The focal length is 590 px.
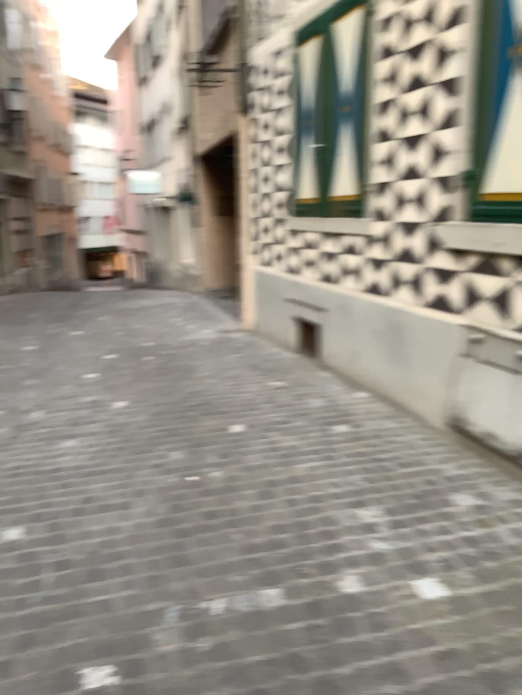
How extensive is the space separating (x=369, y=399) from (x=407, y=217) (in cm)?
137

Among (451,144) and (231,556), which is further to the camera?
(451,144)

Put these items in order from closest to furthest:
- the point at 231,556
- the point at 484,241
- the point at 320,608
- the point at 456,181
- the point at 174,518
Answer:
1. the point at 320,608
2. the point at 231,556
3. the point at 174,518
4. the point at 484,241
5. the point at 456,181

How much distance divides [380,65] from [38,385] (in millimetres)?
3612

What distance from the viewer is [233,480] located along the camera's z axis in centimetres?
307

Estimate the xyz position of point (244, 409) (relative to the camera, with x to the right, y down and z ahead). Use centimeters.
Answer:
(-12, 46, 418)

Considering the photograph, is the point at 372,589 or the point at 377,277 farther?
the point at 377,277

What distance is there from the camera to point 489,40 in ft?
9.78

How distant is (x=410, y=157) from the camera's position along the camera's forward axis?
3768mm

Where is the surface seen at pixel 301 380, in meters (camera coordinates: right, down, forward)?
(0.33, 0.29, 4.89)

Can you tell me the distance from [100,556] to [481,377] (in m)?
2.16

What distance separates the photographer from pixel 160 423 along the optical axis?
3.94 m

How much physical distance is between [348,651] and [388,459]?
1.51 m

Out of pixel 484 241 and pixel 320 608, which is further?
pixel 484 241

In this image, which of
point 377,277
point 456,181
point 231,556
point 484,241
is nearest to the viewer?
point 231,556

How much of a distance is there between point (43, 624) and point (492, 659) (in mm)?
1504

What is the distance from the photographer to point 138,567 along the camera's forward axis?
2.34m

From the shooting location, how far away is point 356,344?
4.75 m

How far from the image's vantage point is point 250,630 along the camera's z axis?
1984 mm

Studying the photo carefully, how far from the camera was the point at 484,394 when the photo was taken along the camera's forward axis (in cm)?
322

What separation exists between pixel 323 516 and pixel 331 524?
8 centimetres

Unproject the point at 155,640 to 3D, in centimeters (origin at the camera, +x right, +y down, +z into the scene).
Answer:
(-36, 98, 195)

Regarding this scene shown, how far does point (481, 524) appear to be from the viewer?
8.48 ft
